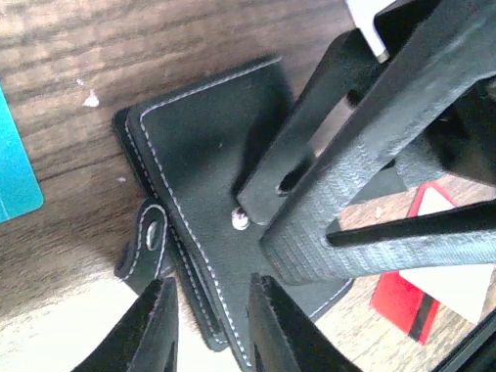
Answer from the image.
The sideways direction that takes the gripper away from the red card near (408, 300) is left.
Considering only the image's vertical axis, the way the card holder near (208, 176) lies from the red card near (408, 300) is up.
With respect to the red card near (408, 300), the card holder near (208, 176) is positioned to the left in the frame.
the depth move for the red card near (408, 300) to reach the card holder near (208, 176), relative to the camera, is closer
